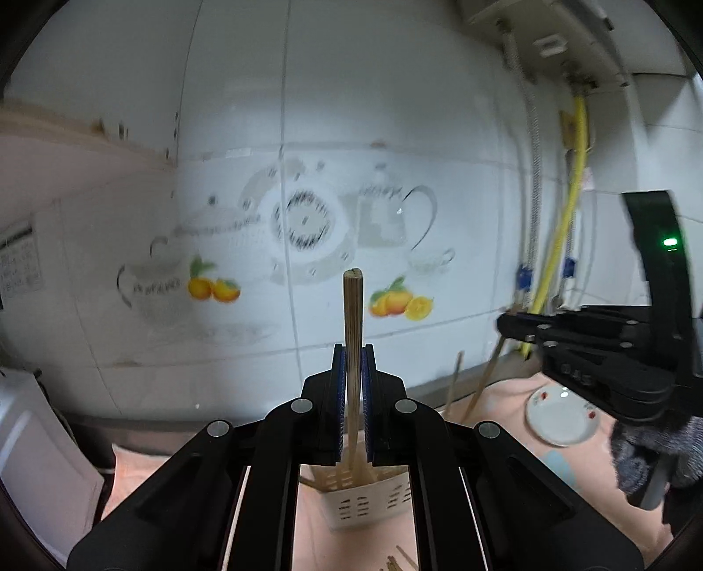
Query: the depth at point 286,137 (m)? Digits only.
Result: 0.264
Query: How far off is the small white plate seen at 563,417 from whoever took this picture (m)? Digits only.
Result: 0.385
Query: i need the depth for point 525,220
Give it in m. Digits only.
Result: 0.400
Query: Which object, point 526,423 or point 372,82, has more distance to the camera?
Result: point 526,423
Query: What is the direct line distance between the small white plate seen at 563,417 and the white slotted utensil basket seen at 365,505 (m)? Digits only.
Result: 0.447
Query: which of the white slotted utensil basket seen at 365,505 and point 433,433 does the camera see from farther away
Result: white slotted utensil basket seen at 365,505
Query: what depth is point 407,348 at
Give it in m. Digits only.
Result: 0.394
